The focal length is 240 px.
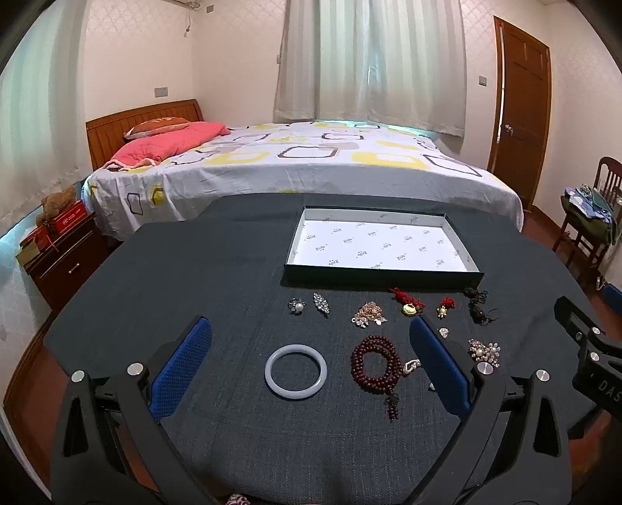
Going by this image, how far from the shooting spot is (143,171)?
0.84 meters

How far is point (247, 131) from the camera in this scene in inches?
63.65

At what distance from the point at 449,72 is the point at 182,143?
2.11 meters

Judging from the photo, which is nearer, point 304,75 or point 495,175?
point 304,75

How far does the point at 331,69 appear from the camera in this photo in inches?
60.11

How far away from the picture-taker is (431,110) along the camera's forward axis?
156.9cm

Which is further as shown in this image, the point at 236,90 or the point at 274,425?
the point at 236,90

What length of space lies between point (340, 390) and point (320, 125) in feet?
5.94

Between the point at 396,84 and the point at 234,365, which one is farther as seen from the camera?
the point at 396,84

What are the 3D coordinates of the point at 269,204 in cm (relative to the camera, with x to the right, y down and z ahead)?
(-11.5, -12.9, 64.4)

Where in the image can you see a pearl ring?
[296,307]

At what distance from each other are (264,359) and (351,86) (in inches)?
79.52

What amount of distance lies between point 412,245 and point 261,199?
44.1cm

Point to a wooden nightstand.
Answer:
[62,256]

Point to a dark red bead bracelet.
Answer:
(375,363)

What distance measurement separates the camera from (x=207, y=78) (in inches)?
67.18

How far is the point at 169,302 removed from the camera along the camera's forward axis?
1.084 feet

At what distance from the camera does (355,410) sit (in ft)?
0.67

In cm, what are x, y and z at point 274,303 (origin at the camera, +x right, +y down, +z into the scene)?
(-5.2, 7.5, 33.5)

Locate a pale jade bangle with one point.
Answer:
(268, 373)

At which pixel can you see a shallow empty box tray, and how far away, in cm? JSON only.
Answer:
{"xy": [383, 272], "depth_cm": 33.5}

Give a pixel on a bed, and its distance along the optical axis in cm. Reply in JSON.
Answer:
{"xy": [296, 163], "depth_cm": 71.7}

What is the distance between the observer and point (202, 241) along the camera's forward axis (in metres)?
0.48
